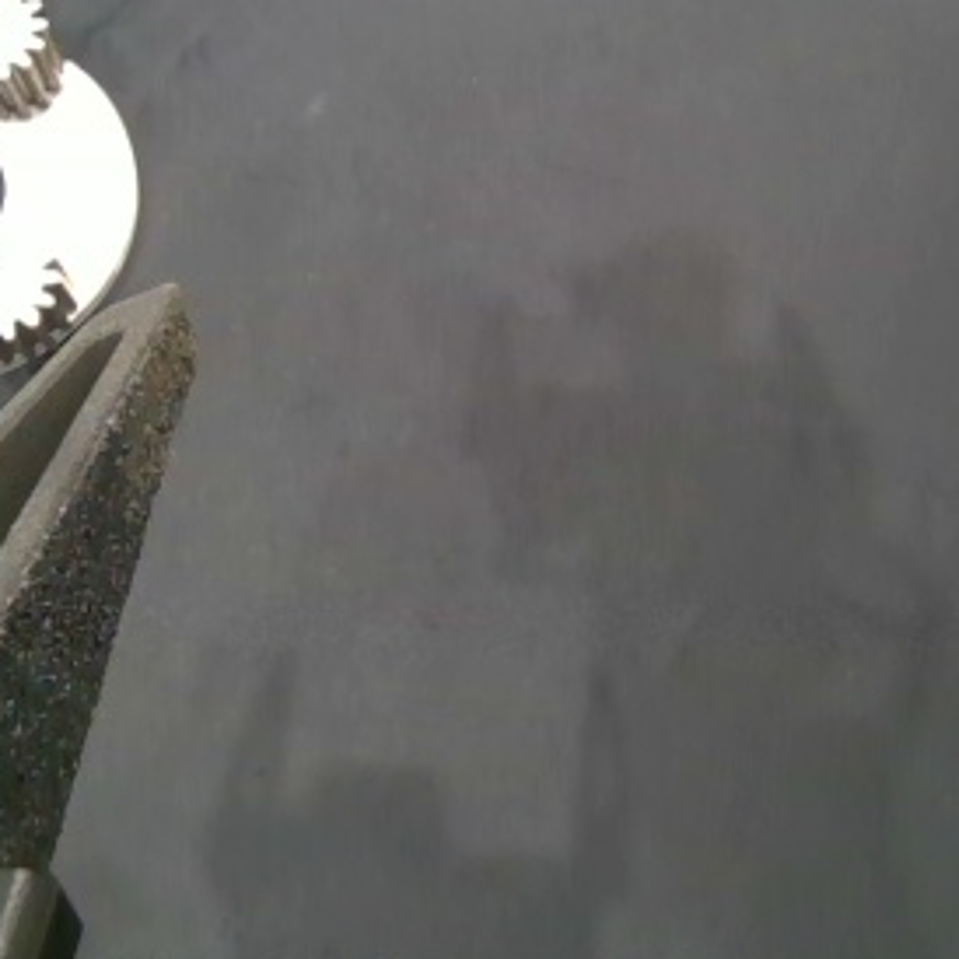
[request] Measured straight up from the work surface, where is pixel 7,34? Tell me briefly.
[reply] Its height is 35 millimetres.
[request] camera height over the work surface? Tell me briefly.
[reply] It's 387 millimetres up.
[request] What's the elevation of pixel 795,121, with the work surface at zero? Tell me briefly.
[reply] It's 0 millimetres up.
